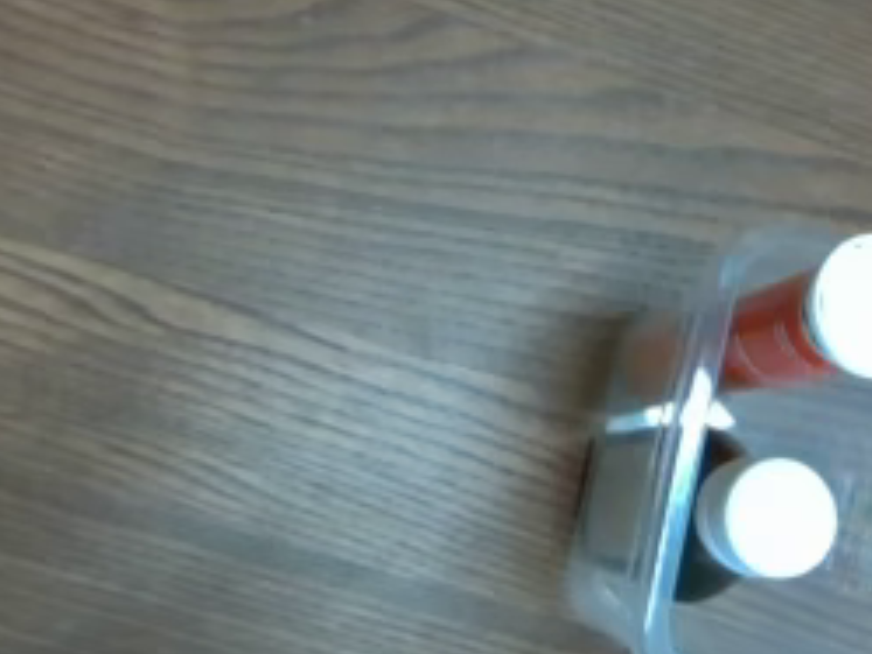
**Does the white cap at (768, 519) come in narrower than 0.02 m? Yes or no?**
no

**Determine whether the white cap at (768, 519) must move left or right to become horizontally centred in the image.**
left

